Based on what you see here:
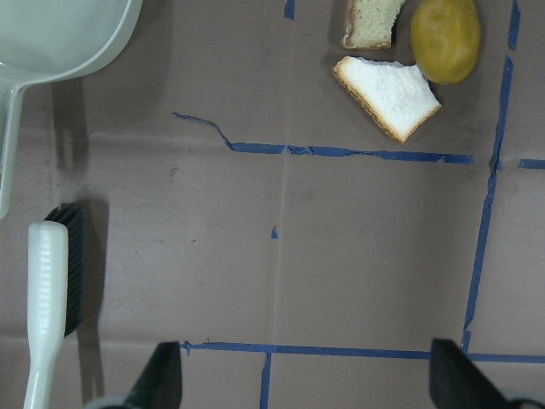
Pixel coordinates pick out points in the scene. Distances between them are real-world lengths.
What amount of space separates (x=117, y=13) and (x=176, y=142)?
5.57 inches

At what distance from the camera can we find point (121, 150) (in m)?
0.450

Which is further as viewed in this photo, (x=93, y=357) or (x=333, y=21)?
(x=93, y=357)

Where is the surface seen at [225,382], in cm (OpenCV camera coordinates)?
(-5.7, 21.8, 50.4)

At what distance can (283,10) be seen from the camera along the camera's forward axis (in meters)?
0.424

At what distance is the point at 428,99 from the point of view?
43.0cm

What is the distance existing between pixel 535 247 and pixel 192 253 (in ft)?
1.309

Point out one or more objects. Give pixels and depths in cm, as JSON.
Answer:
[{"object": "yellow-brown potato", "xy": [444, 34], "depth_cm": 38.6}]

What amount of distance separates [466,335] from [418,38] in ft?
1.141

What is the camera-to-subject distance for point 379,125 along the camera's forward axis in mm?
440

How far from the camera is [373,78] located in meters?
0.427

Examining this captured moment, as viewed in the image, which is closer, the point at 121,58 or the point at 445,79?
the point at 445,79

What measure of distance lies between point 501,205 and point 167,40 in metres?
0.411

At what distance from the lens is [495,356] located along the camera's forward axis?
50.0 centimetres

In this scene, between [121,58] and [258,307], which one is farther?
[258,307]

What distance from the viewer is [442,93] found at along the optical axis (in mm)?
443

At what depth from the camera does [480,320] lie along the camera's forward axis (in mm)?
491

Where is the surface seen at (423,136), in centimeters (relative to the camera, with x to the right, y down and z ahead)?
(16.6, -7.5, 45.1)
